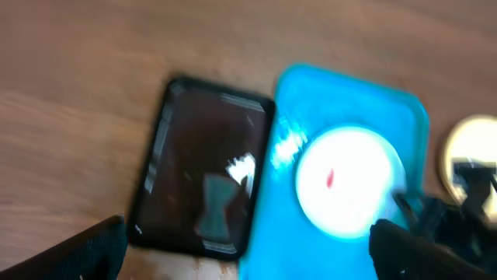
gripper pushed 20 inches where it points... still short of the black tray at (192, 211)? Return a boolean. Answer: false
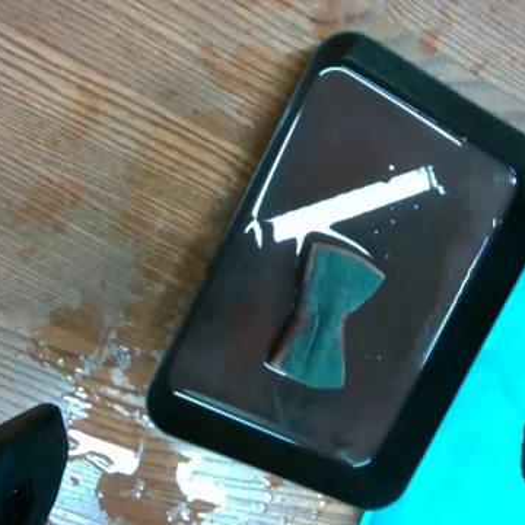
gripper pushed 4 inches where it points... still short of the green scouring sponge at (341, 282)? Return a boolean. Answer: true
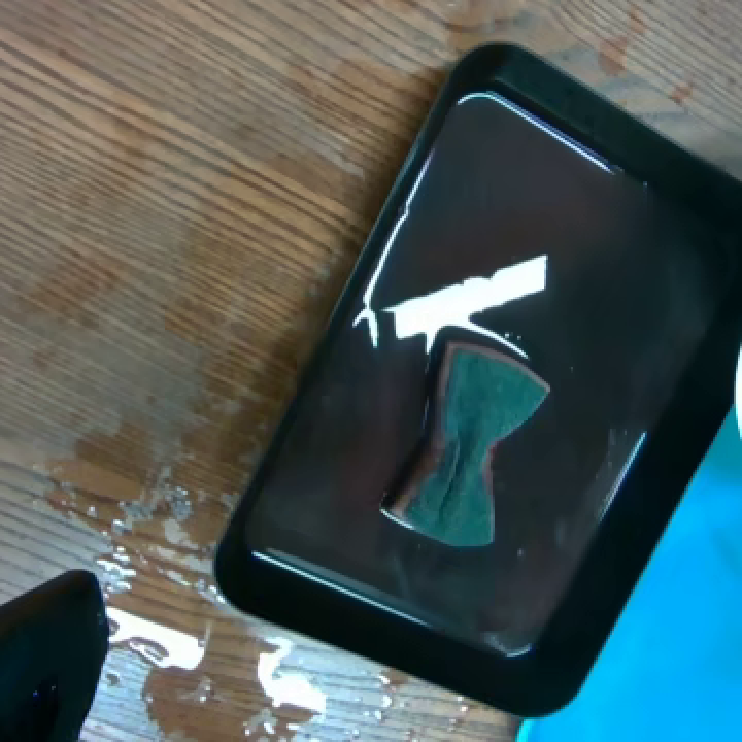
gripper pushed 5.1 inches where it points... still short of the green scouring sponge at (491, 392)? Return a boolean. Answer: true
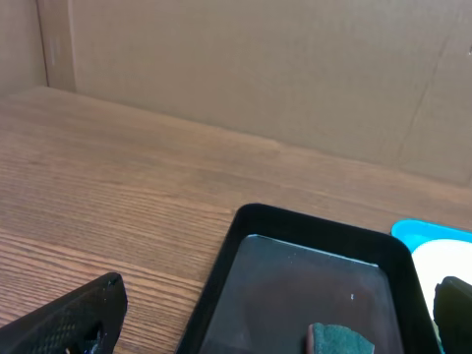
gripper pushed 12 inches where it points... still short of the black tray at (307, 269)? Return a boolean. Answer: false
